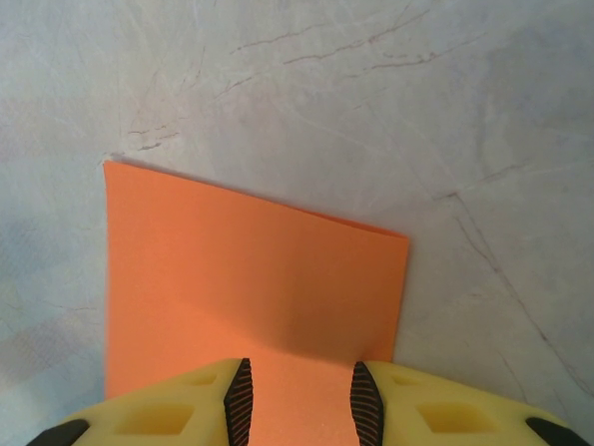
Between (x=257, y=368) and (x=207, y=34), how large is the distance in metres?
0.087

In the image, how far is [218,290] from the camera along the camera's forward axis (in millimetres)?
111

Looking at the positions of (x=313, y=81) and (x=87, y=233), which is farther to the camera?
(x=87, y=233)

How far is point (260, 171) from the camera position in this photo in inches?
3.59

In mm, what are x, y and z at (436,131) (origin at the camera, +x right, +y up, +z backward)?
(24, 16, -68)

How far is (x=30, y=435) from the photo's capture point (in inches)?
9.51

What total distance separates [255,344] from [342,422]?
1.20 inches

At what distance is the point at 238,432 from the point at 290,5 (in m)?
0.086

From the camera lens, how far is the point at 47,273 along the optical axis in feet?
0.544

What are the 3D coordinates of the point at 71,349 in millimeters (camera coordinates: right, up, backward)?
(-101, -57, -174)

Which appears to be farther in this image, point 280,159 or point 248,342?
point 248,342

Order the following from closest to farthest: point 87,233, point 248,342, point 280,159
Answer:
point 280,159
point 248,342
point 87,233

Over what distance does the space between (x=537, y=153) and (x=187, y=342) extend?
4.35 inches

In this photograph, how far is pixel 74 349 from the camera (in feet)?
0.566

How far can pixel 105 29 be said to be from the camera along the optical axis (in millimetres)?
106

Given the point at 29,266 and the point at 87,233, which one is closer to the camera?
the point at 87,233

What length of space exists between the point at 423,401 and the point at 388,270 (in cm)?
2.5

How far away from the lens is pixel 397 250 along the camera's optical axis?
0.256 ft

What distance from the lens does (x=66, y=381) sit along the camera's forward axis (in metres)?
0.188

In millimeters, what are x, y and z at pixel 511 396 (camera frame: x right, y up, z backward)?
(41, -33, -74)

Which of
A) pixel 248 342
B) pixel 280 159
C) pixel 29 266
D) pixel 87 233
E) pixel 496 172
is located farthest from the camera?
pixel 29 266

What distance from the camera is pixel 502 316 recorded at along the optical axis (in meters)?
0.071

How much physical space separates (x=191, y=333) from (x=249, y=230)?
4.8cm
